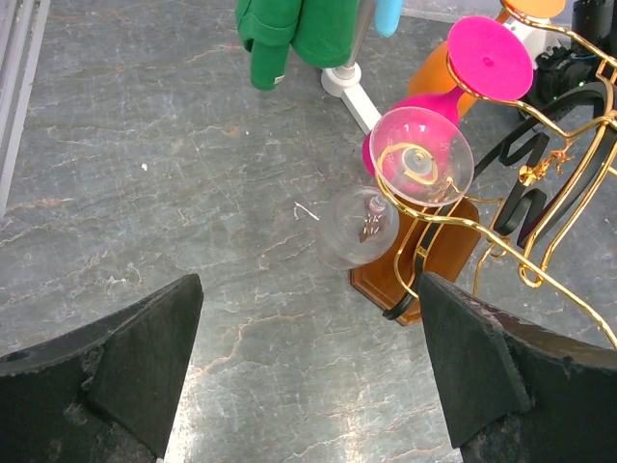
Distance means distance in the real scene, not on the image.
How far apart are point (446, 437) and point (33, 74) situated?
708 millimetres

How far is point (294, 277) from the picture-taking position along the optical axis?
480mm

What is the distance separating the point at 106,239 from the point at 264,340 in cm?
22.4

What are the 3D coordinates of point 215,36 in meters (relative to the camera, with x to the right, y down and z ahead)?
(-0.151, -0.296, 0.567)

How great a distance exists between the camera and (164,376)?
0.362ft

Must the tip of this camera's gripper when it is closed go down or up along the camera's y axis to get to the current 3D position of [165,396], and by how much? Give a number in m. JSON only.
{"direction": "down", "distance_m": 0.030}

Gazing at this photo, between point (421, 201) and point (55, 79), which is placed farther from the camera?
point (55, 79)

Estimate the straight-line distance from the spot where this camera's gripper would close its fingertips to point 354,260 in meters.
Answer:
0.182

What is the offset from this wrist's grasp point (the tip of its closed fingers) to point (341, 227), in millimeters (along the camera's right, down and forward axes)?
(25, -22, 166)

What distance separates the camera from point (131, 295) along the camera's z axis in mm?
435

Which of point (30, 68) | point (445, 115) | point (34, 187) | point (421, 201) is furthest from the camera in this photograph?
point (30, 68)

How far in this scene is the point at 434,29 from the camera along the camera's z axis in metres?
0.666

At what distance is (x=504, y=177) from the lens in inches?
23.48

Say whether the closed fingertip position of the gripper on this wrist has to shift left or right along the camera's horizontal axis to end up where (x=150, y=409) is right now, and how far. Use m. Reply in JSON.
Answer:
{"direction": "left", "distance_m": 0.042}

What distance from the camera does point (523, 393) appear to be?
75 mm

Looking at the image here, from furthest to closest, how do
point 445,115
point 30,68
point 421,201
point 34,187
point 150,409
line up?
1. point 30,68
2. point 34,187
3. point 445,115
4. point 421,201
5. point 150,409

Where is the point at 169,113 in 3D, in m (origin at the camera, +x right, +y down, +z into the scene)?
(-0.200, -0.162, 0.514)

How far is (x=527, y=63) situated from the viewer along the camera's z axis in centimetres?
28.8

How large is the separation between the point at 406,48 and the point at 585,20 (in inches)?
10.84

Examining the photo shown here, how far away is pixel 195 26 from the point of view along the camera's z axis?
0.566m

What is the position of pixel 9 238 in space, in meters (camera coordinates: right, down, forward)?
(-0.351, 0.009, 0.427)

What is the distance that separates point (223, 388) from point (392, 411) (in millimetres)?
205

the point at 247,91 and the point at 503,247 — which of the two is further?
the point at 247,91

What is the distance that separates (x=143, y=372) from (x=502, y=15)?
415mm

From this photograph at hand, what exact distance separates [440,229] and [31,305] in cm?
50.4

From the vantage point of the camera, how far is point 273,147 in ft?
1.738

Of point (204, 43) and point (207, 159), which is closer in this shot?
point (207, 159)
